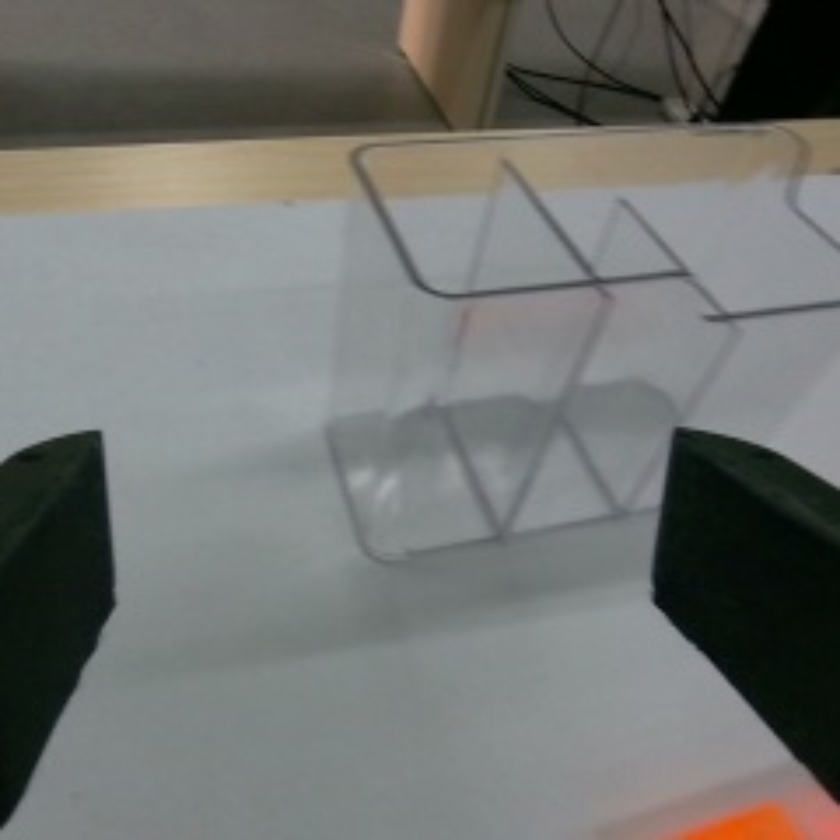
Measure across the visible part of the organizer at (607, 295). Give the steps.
Actual span ≈ 11.6 cm
Opposite edges: (592, 135), (614, 516)
Apparent span = √((614 - 592)² + (516 - 135)²) = 382 px
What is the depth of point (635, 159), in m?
0.219
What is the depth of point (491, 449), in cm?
20.1
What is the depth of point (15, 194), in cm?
38.3
